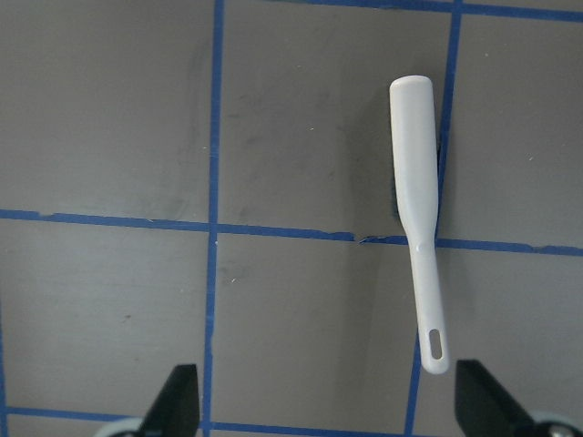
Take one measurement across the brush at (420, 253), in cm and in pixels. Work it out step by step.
Real span ≈ 27.0 cm
Opposite edges: (410, 75), (427, 371)
Span in the image = √((427 − 410)² + (371 − 75)²) = 296 px
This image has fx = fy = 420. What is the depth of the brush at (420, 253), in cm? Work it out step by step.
Depth = focal length × real span ÷ span in the image = 420 × 27.0 ÷ 296 = 38.3 cm
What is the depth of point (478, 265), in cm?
45.9
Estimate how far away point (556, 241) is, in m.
0.453
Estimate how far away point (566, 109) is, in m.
0.429
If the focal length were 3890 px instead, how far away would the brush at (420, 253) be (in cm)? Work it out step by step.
Depth = focal length × real span ÷ span in the image = 3890 × 27.0 ÷ 296 = 354.8 cm
